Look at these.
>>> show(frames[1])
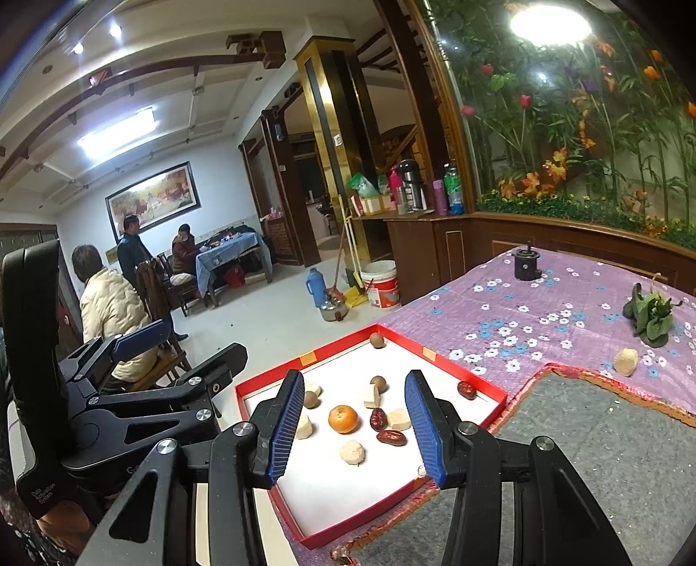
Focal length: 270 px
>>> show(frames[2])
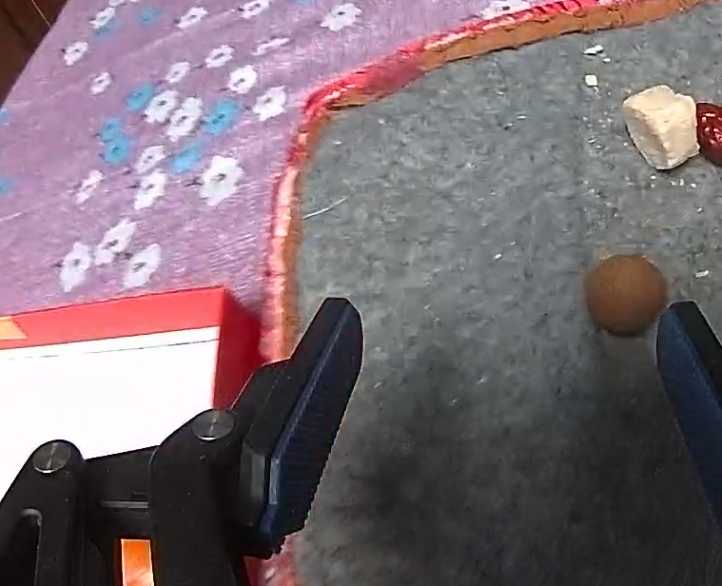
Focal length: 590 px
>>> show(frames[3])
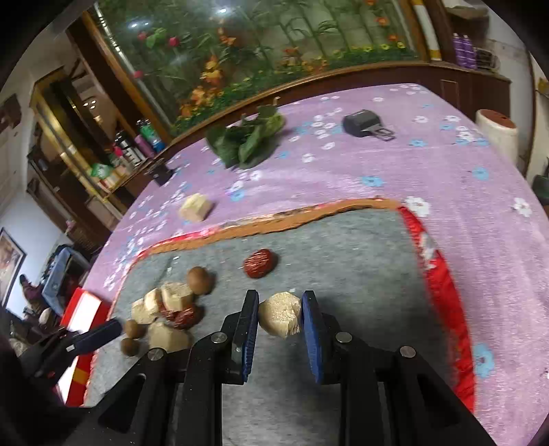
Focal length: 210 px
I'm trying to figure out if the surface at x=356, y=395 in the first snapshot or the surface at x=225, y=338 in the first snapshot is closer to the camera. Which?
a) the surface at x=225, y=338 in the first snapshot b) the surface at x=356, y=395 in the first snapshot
b
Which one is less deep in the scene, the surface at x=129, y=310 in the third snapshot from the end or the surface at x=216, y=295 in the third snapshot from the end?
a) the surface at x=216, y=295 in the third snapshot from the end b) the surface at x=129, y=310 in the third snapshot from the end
b
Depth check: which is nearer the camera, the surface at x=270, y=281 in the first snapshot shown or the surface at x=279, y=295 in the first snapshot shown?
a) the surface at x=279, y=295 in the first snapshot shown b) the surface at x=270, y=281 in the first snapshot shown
a
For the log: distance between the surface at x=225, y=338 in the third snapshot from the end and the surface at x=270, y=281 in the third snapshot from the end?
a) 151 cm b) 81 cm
a
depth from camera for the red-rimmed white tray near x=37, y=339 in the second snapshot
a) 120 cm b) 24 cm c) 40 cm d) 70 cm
b
